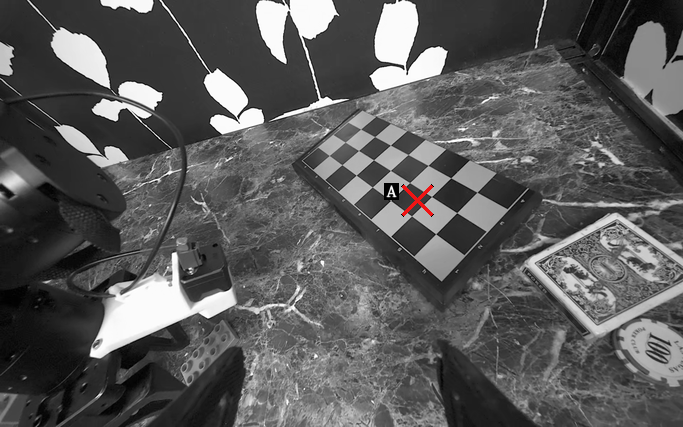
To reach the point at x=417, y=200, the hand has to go right.
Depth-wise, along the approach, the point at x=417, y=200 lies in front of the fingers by 19 centimeters.
